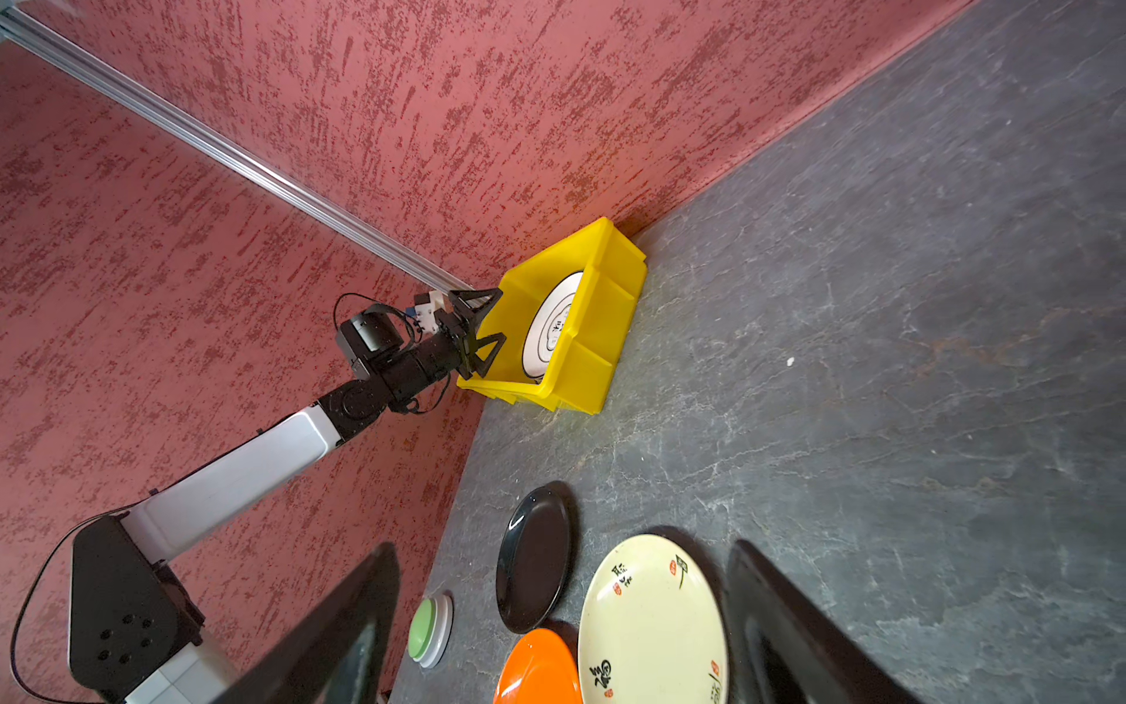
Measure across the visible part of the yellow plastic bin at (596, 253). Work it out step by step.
Actual size ≈ 25.4 cm
Edge pixels: (528, 400), (584, 227)
Apparent size = √((584 - 528)² + (400 - 227)²) = 182 px
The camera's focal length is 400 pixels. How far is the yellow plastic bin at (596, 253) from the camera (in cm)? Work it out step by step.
Distance = focal length × actual size / apparent size = 400 × 25.4 / 182 = 55.8 cm
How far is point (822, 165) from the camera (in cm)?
39.7
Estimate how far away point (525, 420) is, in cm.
68.6
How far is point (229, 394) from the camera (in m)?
0.671
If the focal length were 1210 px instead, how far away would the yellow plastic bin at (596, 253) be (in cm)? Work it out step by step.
Distance = focal length × actual size / apparent size = 1210 × 25.4 / 182 = 168.9 cm
